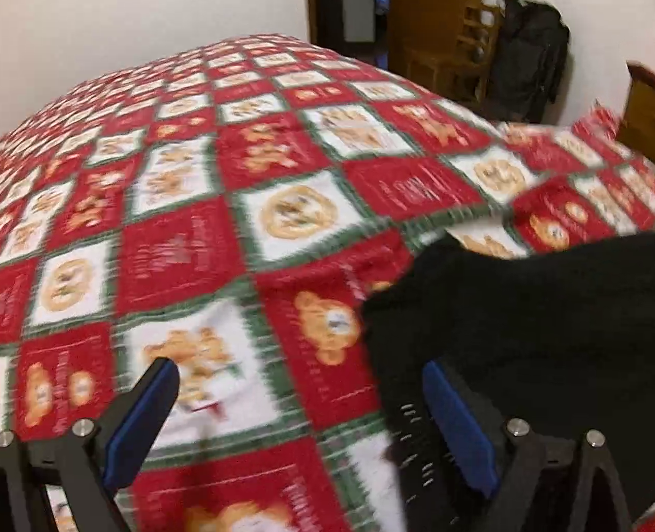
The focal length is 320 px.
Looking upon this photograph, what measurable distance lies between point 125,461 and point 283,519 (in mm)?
81

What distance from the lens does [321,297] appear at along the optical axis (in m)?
0.178

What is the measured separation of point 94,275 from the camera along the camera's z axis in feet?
0.639

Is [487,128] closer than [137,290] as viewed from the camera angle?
No

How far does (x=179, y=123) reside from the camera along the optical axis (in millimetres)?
374

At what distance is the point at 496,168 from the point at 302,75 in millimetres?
379

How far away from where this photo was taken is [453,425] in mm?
80

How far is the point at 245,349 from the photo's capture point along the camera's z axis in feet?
0.519

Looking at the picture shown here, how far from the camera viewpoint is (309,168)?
267 millimetres

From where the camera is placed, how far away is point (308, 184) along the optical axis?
9.87 inches

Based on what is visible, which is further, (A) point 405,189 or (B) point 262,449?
(A) point 405,189

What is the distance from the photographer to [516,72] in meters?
1.339

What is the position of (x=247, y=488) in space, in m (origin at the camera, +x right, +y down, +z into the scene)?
(-0.033, 0.099, 0.112)

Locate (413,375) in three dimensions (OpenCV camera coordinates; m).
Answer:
(0.042, 0.052, 0.141)

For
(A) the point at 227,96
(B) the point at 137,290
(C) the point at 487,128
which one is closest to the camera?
(B) the point at 137,290

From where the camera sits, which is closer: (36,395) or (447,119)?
(36,395)

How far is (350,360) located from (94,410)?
14.7 centimetres

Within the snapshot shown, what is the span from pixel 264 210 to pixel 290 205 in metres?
0.020

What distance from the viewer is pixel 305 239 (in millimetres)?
208

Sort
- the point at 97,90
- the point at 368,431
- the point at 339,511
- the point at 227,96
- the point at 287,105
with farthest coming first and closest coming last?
the point at 97,90, the point at 227,96, the point at 287,105, the point at 368,431, the point at 339,511

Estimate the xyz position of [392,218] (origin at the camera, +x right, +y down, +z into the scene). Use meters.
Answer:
(0.046, -0.033, 0.219)

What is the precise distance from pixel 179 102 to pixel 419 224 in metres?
0.452

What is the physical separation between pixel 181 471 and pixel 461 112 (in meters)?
0.472
